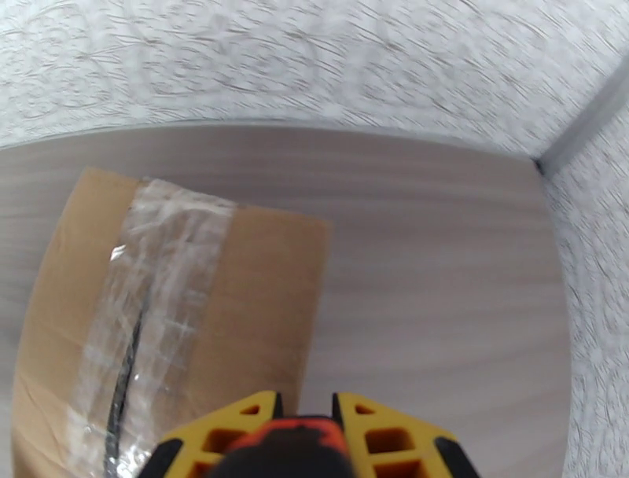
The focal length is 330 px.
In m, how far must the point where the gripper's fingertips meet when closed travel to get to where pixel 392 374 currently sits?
0.21

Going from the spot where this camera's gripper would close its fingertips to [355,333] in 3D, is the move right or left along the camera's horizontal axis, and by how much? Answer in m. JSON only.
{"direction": "right", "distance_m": 0.037}

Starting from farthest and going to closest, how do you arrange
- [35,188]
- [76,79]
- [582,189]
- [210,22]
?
1. [582,189]
2. [35,188]
3. [76,79]
4. [210,22]

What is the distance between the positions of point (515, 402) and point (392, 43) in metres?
0.39

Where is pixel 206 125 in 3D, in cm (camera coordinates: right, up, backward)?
(-12.2, 13.5, -35.6)

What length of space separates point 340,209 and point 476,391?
0.23 m

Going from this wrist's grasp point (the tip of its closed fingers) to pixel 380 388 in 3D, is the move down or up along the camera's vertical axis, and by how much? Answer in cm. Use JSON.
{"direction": "down", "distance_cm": 8.0}

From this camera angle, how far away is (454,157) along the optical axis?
370 millimetres

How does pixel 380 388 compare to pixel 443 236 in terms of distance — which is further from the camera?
pixel 443 236

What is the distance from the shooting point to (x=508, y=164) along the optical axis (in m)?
0.38

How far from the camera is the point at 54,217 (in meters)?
0.29

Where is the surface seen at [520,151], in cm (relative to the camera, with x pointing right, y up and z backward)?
(31.8, 13.6, -40.6)

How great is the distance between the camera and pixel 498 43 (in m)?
0.25

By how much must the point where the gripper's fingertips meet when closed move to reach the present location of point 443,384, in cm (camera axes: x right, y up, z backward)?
(12.2, -8.5, -17.9)

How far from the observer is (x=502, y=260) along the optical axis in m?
0.32

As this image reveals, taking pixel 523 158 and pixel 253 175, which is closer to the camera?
pixel 253 175

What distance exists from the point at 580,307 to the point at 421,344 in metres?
0.30

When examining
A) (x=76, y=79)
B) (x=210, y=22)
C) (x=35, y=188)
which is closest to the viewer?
(x=210, y=22)

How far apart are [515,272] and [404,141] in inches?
7.98

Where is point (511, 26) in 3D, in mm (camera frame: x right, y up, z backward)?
(204, 218, -225)

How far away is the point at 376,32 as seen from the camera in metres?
0.27

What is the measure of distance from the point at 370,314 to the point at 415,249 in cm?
8.1

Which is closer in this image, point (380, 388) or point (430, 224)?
point (380, 388)

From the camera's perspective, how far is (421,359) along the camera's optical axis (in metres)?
0.28

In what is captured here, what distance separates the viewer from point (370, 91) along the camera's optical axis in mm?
339

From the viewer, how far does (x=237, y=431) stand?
67 mm

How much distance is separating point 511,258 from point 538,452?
9.56 inches
